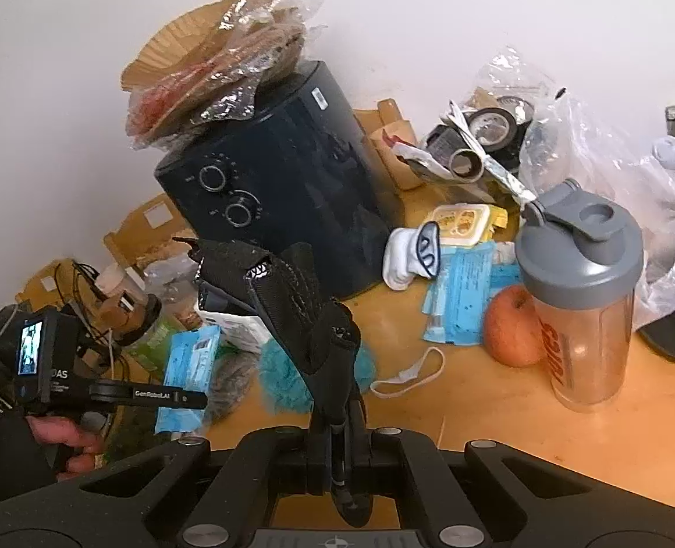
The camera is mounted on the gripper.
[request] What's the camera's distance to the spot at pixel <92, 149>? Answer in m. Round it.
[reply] Close to 0.93 m.
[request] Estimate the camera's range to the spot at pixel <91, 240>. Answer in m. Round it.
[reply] Somewhere near 1.13 m.
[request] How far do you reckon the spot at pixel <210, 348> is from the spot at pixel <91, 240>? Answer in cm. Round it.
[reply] Straight line: 90 cm.
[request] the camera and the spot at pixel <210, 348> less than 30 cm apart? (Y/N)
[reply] N
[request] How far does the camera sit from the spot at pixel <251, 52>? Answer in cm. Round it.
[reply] It's 39 cm away.
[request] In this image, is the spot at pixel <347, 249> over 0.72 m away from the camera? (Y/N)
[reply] N
